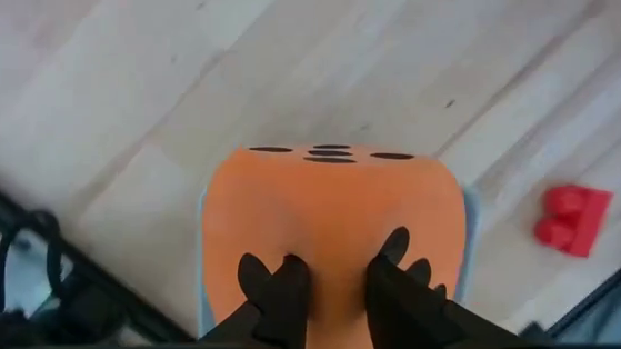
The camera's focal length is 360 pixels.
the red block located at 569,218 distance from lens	33 centimeters
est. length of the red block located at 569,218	7 centimeters
